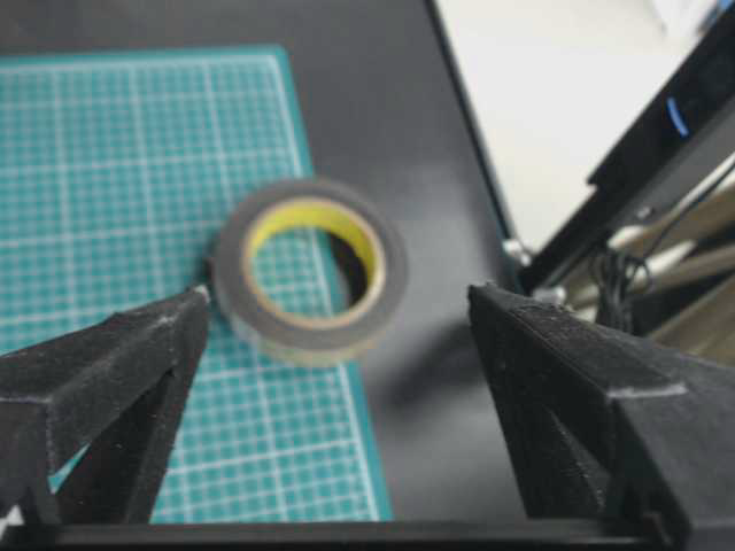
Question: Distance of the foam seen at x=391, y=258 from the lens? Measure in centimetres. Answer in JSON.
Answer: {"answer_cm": 42.7}

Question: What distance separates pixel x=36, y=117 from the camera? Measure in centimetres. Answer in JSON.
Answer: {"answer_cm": 46.5}

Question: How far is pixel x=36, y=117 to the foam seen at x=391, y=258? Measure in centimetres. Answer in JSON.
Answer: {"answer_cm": 24.5}

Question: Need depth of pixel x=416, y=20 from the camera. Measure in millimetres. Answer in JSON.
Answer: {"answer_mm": 557}

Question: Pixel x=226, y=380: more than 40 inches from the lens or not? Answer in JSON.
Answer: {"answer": false}

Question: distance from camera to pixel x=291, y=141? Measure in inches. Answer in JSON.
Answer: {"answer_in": 19.3}

